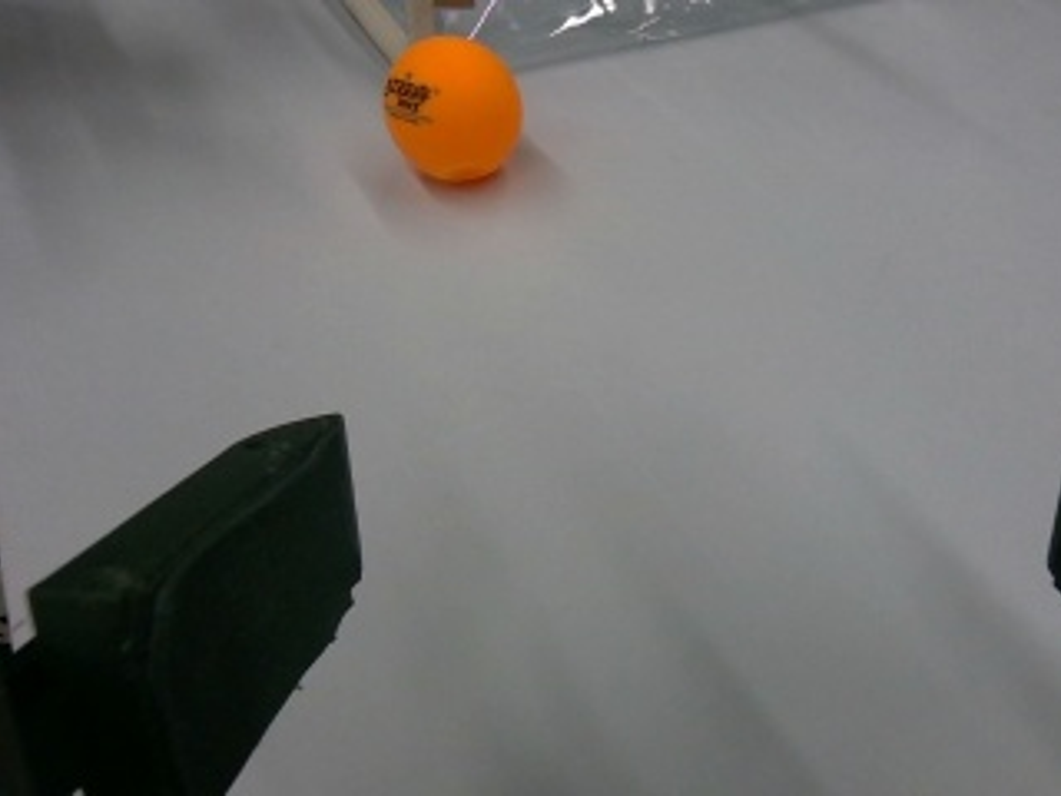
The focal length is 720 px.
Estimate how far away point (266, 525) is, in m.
0.067
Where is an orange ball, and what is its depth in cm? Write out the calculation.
Location: (449, 84)
Opposite edges: (386, 109), (522, 109)
Size in the image = 522 - 386 = 136 px
True size ~ 3.8 cm
Distance from the camera = focal length * true size / size in the image = 720 * 3.8 / 136 = 20.1 cm
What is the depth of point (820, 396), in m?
0.182
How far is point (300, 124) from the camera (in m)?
0.239
